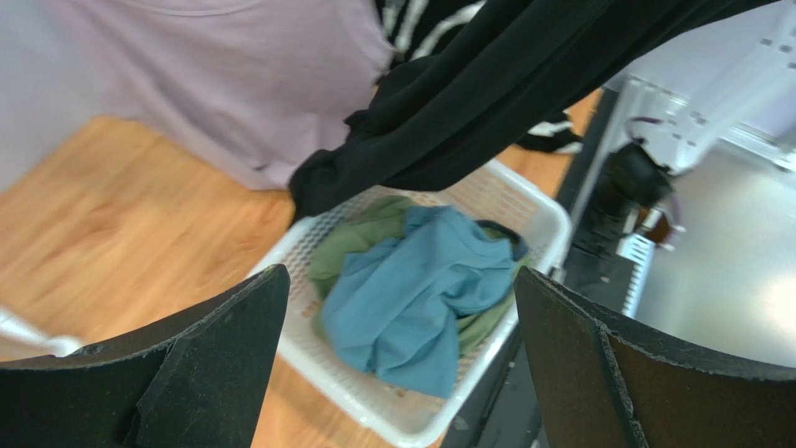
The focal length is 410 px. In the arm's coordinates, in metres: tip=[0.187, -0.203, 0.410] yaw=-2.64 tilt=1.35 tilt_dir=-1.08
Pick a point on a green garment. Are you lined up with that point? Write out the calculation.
Green garment: at (377, 224)
Going straight down, the gripper lands at: (387, 375)
Gap right in the picture ≈ -0.016 m
Gap up in the picture ≈ 0.151 m
Picture right, in the arm's axes = (cos(yaw), sin(yaw)) = (cos(-2.64), sin(-2.64)) = (-0.877, -0.481)
Picture up, in the arm's axes = (-sin(yaw), cos(yaw)) = (0.481, -0.877)
Move = gap right · picture right + gap up · picture up = -0.016 · (-0.877, -0.481) + 0.151 · (0.481, -0.877) = (0.087, -0.125) m
Target = tip + move = (0.187, -0.203) + (0.087, -0.125) = (0.274, -0.328) m
Length of the move = √(0.087² + (-0.125)²) = 0.152 m
Lined up (within 0.02 m)? 0.152 ≥ 0.02, so no
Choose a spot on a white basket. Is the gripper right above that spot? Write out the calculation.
White basket: at (410, 415)
Going straight down, the gripper lands at: (387, 375)
Gap right in the picture ≈ 0.023 m
Gap up in the picture ≈ -0.037 m
Picture right, in the arm's axes = (cos(yaw), sin(yaw)) = (cos(-2.64), sin(-2.64)) = (-0.877, -0.481)
Picture up, in the arm's axes = (-sin(yaw), cos(yaw)) = (0.481, -0.877)
Move = gap right · picture right + gap up · picture up = 0.023 · (-0.877, -0.481) + (-0.037) · (0.481, -0.877) = (-0.038, 0.021) m
Target = tip + move = (0.187, -0.203) + (-0.038, 0.021) = (0.149, -0.182) m
Length of the move = √((-0.038)² + 0.021²) = 0.043 m
Lined up (within 0.02 m)? 0.043 ≥ 0.02, so no
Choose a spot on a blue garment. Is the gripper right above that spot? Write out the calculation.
Blue garment: at (430, 277)
Going straight down, the gripper lands at: (387, 375)
Gap right in the picture ≈ 0.038 m
Gap up in the picture ≈ 0.086 m
Picture right, in the arm's axes = (cos(yaw), sin(yaw)) = (cos(-2.64), sin(-2.64)) = (-0.877, -0.481)
Picture up, in the arm's axes = (-sin(yaw), cos(yaw)) = (0.481, -0.877)
Move = gap right · picture right + gap up · picture up = 0.038 · (-0.877, -0.481) + 0.086 · (0.481, -0.877) = (0.008, -0.094) m
Target = tip + move = (0.187, -0.203) + (0.008, -0.094) = (0.195, -0.297) m
Length of the move = √(0.008² + (-0.094)²) = 0.094 m
Lined up (within 0.02 m)? 0.094 ≥ 0.02, so no
